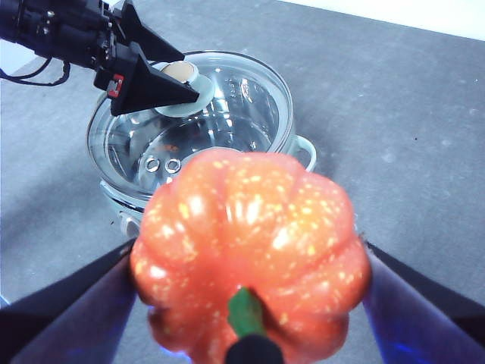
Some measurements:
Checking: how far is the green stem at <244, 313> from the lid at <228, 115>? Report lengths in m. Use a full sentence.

As the crow flies, the green stem at <244, 313> to the lid at <228, 115> is 0.431 m.

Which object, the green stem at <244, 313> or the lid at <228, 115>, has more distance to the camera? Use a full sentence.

When the green stem at <244, 313> and the lid at <228, 115> are compared by camera distance, the farther is the lid.

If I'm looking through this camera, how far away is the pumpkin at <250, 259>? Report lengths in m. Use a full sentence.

The pumpkin at <250, 259> appears at a camera distance of 0.098 m.

